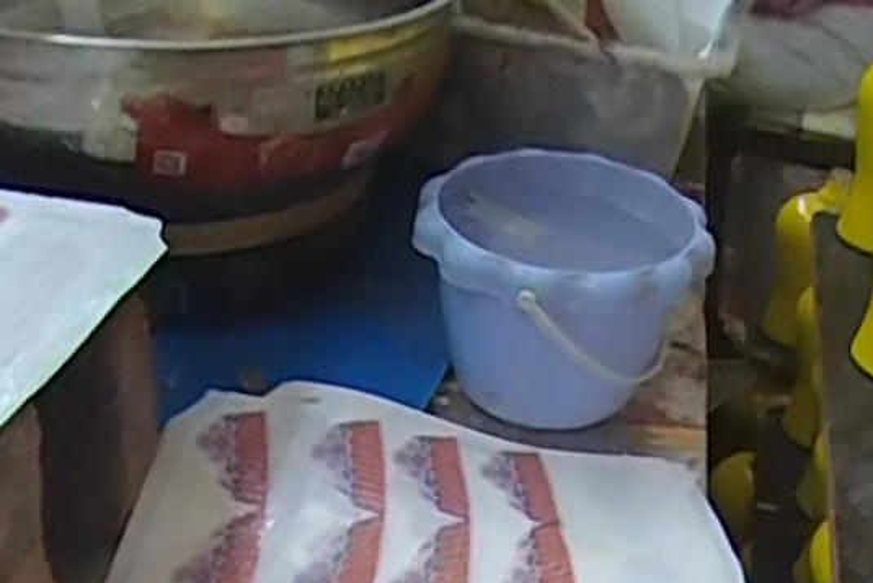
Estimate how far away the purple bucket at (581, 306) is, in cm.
61.7
